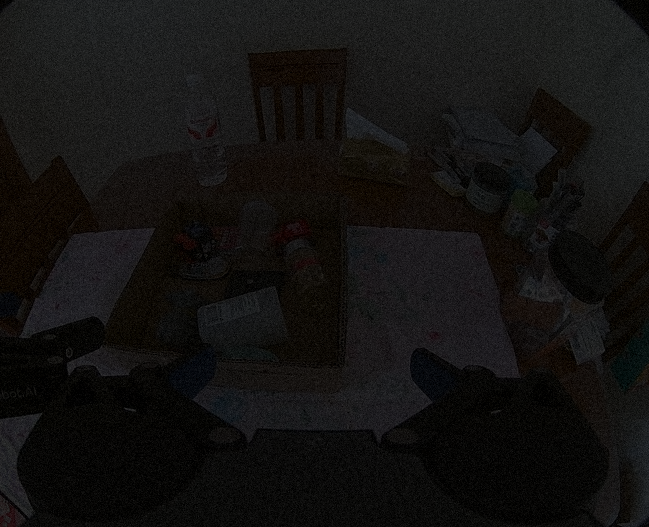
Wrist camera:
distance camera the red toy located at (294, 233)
Close to 393 mm.
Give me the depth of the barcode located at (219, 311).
It's roughly 279 mm from the lens.
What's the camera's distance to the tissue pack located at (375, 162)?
Maybe 506 mm.
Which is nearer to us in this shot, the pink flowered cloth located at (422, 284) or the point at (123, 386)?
That would be the point at (123, 386).
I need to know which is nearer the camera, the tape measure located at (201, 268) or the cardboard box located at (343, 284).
Pretty sure it's the cardboard box.
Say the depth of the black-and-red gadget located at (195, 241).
Maybe 369 mm.
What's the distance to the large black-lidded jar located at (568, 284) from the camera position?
It's about 225 mm away.
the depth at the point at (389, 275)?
Close to 399 mm.
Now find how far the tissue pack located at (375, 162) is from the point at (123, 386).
About 521 mm apart.
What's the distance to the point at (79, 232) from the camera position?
About 491 mm from the camera.
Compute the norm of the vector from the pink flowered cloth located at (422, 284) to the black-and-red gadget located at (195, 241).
They're about 305 mm apart.
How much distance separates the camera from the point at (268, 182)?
Roughly 544 mm from the viewpoint.
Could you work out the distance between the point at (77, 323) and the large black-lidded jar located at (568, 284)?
Roughly 393 mm in a straight line.
